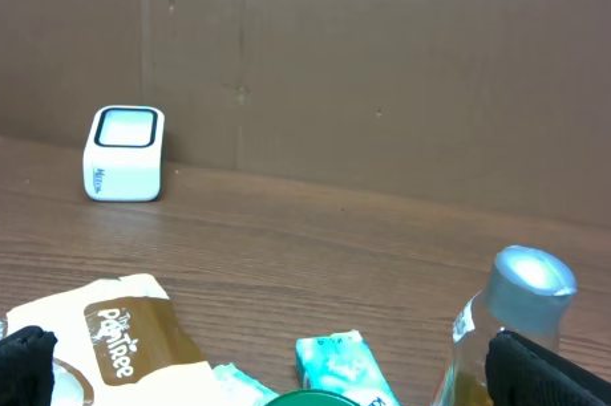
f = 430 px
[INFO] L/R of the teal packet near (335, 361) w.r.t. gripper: right
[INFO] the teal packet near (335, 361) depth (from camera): 11.6 inches
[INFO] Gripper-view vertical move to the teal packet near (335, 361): down
